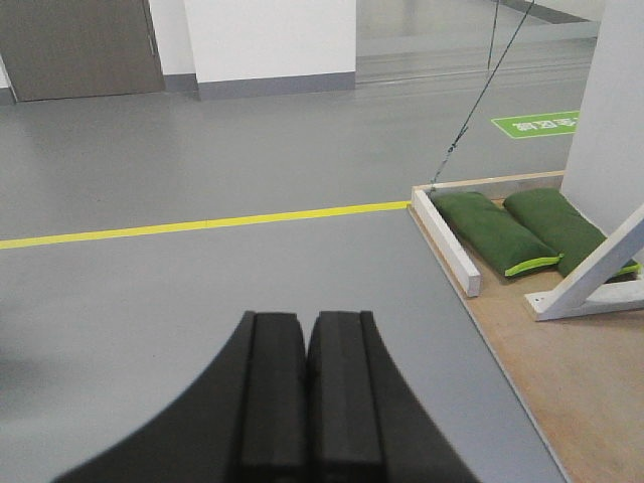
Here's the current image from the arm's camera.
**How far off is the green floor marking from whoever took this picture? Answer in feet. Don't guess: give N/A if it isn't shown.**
8.1 ft

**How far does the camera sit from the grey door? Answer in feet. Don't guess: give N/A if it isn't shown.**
9.8 ft

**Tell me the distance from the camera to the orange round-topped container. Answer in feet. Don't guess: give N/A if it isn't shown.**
N/A

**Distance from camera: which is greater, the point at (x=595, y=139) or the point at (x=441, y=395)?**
The point at (x=595, y=139)

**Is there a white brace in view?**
Yes

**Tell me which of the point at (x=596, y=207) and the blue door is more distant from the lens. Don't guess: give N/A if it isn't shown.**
N/A

